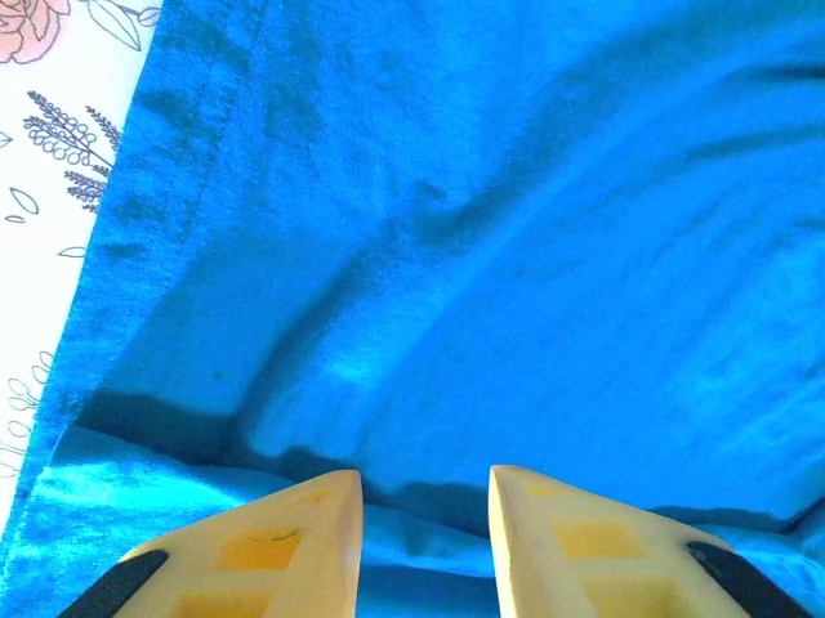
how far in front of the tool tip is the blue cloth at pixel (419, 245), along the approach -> approximately 3.1 in
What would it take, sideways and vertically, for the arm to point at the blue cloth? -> 0.1 in left, 0.9 in up
